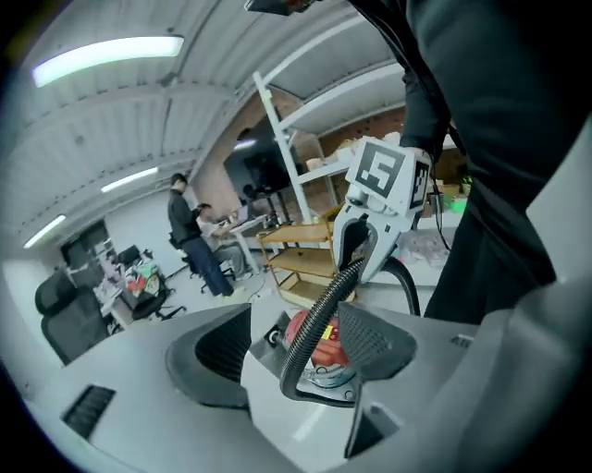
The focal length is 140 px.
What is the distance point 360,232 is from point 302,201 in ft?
2.858

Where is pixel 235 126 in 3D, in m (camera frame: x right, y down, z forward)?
(-1.053, -1.873, 1.913)

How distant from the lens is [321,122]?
3.188 feet

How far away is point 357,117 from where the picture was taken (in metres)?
0.997

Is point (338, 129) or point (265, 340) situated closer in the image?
point (265, 340)

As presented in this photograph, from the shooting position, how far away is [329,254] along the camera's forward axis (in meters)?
0.994

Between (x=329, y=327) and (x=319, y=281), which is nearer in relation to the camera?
(x=329, y=327)

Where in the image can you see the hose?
[318, 318]

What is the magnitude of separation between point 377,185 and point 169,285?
459.8 cm

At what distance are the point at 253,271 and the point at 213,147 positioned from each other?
2.767 metres

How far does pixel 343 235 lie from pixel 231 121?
2883 millimetres

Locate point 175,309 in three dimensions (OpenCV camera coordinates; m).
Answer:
(-2.020, 1.217, 1.727)

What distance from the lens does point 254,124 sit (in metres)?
1.697

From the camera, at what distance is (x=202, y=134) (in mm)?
2346

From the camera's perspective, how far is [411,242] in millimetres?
1059

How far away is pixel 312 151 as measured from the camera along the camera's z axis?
146.5cm

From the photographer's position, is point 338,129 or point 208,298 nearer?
point 338,129

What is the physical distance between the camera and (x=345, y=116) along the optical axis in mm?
955
